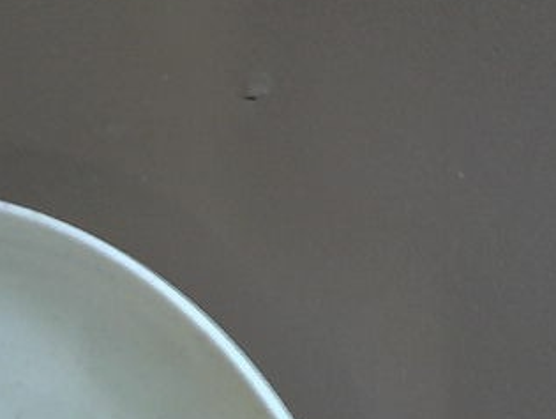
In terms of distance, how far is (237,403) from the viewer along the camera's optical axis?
0.169 m

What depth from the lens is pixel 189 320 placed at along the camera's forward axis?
17.1 cm

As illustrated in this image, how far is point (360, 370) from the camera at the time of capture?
0.543ft

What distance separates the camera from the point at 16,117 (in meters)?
0.192

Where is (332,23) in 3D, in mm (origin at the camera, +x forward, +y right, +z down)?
(169, 11, -39)

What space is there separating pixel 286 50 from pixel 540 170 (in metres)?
0.058

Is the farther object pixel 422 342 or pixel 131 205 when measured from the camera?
pixel 131 205

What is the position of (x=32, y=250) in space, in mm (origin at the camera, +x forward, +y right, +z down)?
(180, -53, 9)

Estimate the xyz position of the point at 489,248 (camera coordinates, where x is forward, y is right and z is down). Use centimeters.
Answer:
(16.0, 4.2, 0.8)

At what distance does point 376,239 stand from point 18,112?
89 millimetres

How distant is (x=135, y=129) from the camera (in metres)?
0.183

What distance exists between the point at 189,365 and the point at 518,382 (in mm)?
66

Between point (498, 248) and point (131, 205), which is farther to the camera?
point (131, 205)

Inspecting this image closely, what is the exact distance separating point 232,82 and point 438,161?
1.87 inches

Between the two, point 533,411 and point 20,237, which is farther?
point 20,237

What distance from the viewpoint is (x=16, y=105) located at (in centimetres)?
19.1

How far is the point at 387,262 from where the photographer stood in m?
0.165

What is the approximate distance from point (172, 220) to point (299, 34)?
4.9 centimetres

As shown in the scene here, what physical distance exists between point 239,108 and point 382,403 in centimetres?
6.8

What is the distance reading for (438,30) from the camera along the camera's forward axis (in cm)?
16.3

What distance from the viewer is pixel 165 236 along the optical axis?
180 mm
